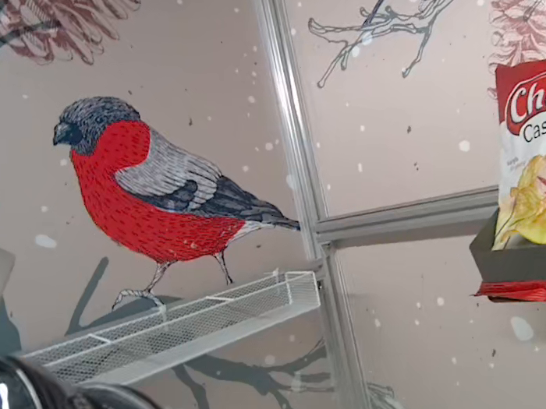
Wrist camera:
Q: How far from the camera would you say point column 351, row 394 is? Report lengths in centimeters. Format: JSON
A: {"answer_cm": 93.6}
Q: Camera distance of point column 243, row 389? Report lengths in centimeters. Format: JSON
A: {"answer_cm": 85.4}
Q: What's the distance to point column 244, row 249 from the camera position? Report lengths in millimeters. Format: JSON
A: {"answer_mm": 886}
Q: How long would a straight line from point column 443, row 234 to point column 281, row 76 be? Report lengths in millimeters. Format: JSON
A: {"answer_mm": 392}
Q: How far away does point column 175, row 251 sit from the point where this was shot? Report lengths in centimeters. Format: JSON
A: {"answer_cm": 82.2}
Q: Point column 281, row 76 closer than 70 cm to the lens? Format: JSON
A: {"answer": false}
